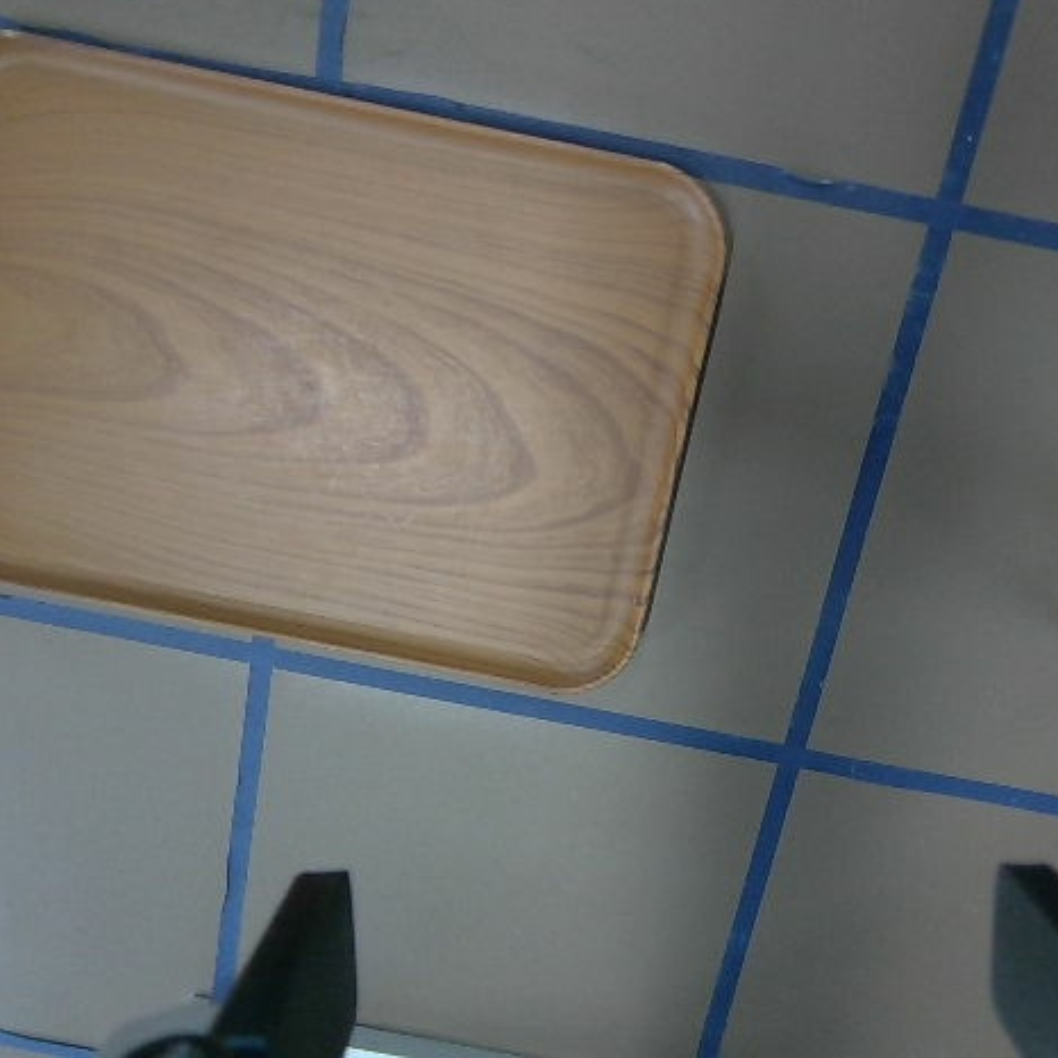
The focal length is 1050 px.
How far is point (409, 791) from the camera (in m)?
0.491
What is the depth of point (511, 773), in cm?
48.6
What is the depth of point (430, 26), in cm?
39.8
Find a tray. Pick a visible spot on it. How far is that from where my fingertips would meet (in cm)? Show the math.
Where the fingertips would meet: pixel (666, 894), depth ≈ 16.0 cm
Tray: pixel (314, 366), depth ≈ 43.5 cm
Ahead = object depth − fingertip depth = 43.5 − 16.0 = 27.5 cm
Right of the fingertips ≈ -12.4 cm
Down from the fingertips ≈ -12.0 cm
Distance = √(ahead² + right² + down²) = √(27.5² + (-12.4)² + (-12.0)²) = 32.5 cm
